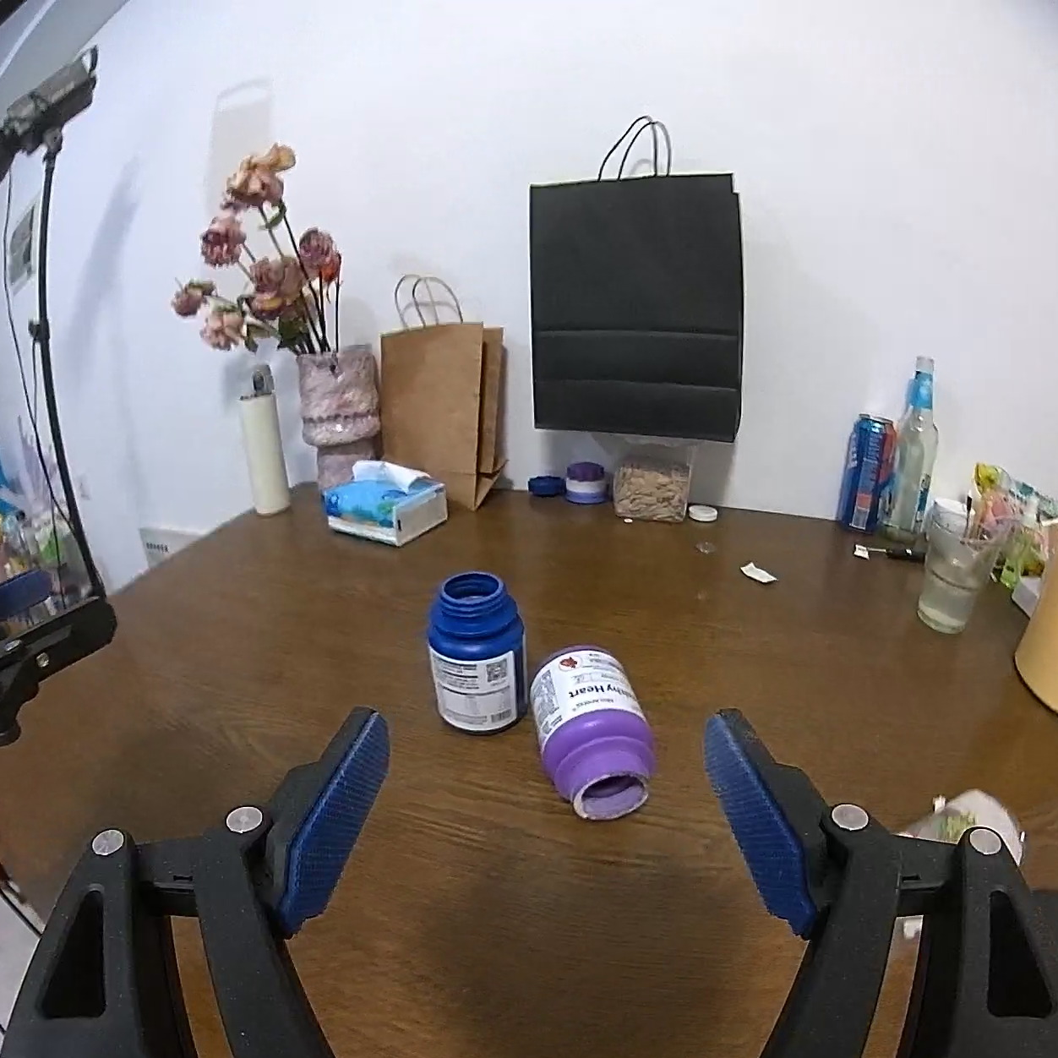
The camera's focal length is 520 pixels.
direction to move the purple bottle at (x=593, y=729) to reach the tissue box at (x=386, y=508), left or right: left
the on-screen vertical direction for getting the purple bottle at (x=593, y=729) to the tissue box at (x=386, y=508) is up
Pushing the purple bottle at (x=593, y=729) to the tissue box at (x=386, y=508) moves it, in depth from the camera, farther
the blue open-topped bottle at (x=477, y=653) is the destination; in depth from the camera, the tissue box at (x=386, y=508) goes closer
